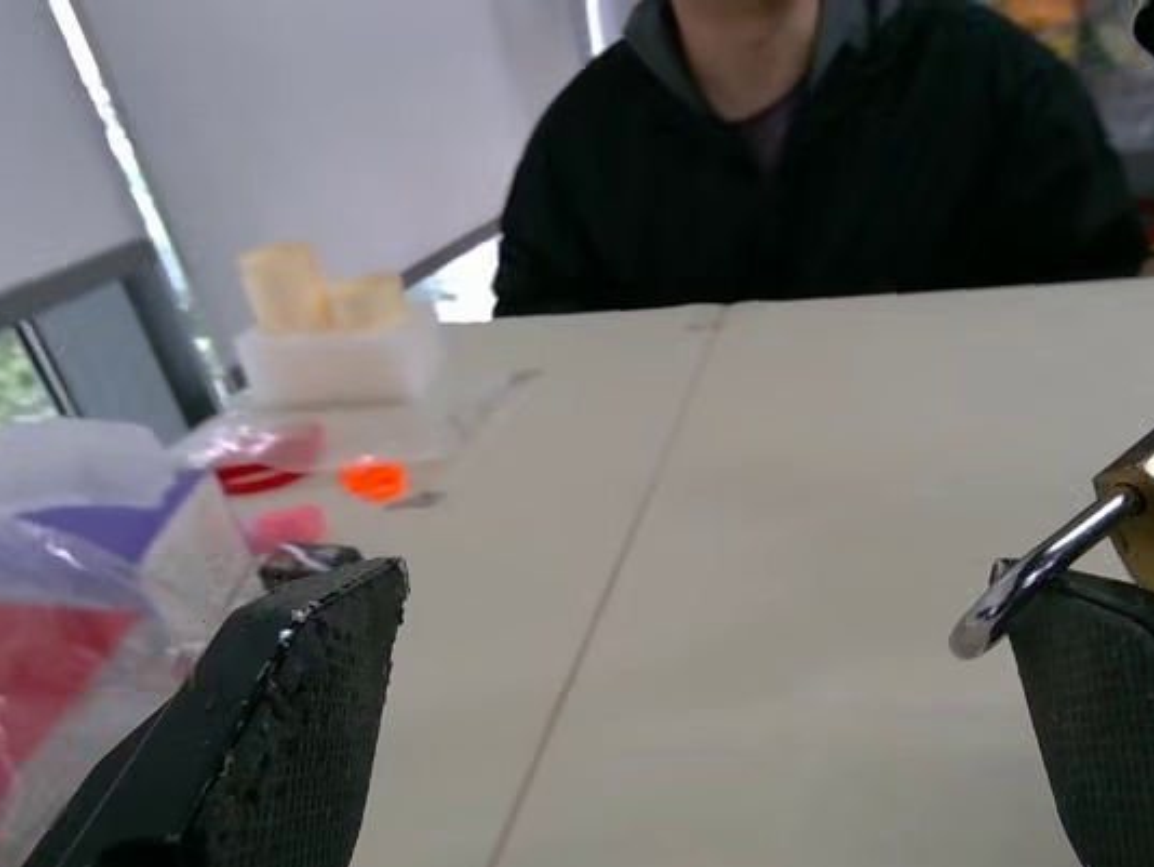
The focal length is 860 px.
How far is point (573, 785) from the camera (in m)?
0.288
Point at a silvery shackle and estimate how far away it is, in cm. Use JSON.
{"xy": [1031, 580], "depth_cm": 8.8}
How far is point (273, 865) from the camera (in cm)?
6.6
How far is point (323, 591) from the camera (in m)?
0.083
